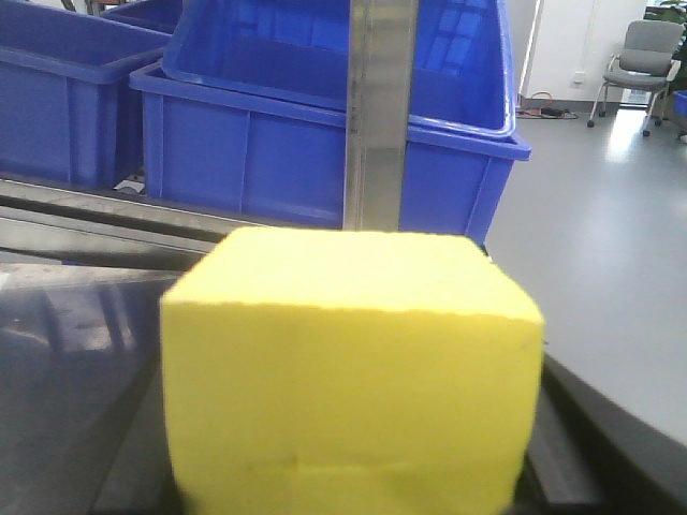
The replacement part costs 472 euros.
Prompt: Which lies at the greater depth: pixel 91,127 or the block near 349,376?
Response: pixel 91,127

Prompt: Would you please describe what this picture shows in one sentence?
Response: A blurry yellow block is held up close to the camera, with blue plastic bins, a metal post and a grey floor with a chair in the background.

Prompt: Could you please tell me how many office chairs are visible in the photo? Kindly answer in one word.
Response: One

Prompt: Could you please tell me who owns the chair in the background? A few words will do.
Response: I can't tell from the photo.

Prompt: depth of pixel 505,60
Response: roughly 70.3 cm

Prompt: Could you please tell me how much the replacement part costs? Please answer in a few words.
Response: It costs 472 euros.

